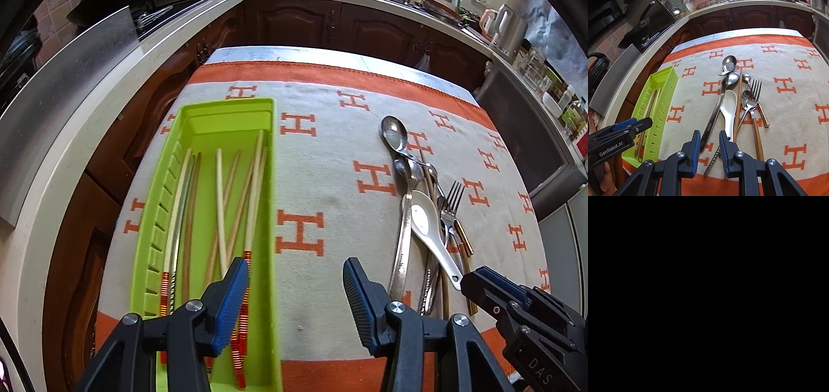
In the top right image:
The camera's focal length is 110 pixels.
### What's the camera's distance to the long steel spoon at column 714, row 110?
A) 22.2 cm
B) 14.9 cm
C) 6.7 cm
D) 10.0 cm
A)

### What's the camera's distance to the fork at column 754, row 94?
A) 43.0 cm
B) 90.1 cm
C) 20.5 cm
C)

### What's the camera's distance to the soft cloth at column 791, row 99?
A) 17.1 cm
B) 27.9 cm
A)

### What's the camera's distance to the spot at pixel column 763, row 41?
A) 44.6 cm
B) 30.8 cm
B)

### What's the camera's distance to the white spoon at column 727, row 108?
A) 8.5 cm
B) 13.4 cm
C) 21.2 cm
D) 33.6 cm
C)

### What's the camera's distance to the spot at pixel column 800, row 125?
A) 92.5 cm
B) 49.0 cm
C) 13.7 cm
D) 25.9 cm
C)

